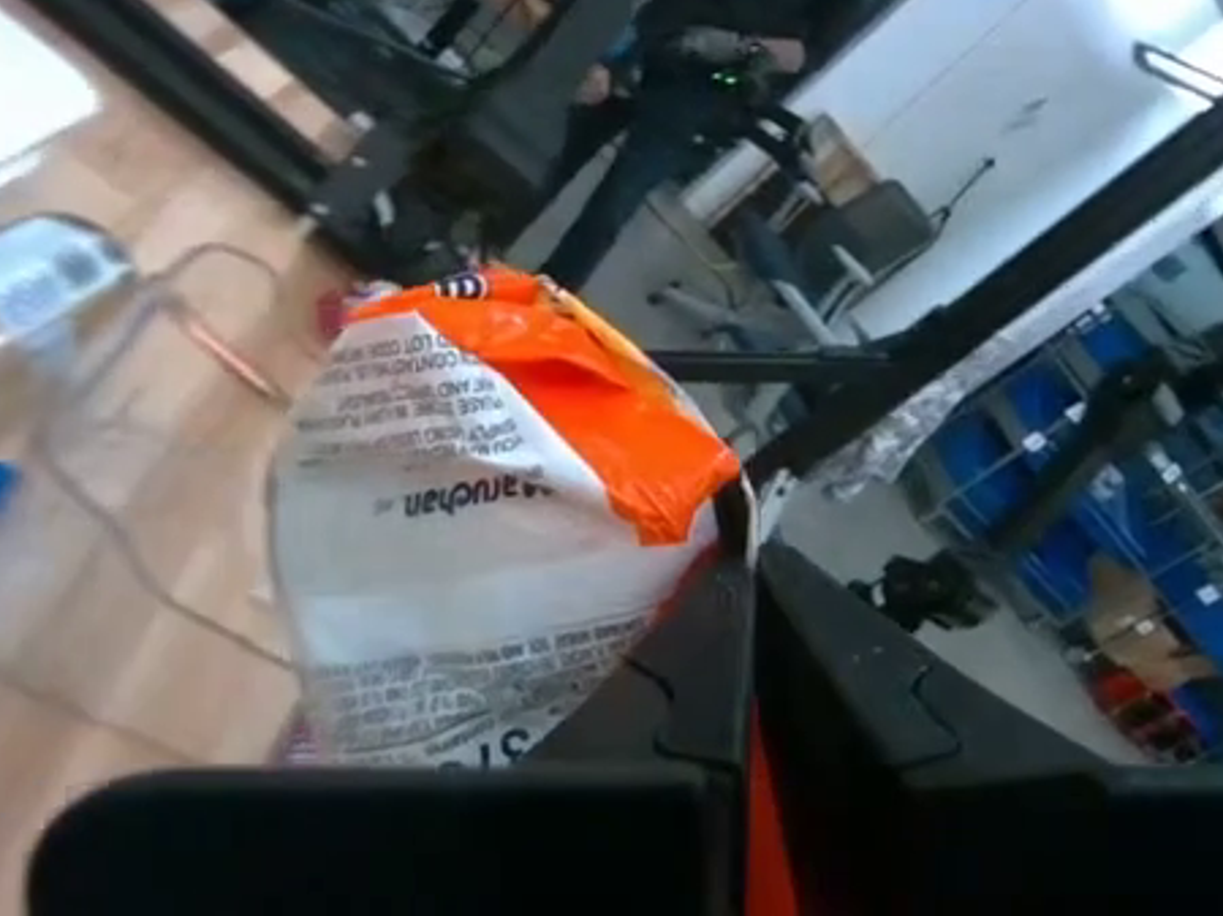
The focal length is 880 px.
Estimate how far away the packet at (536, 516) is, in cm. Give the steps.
True size ≈ 5.8 cm
Opposite edges: (270, 516), (710, 516)
Size in the image = 710 - 270 = 440 px
Depth = focal length × true size / size in the image = 880 × 5.8 / 440 = 11.6 cm
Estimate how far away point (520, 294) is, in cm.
12.2
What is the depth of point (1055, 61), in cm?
410.8
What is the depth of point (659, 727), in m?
0.06
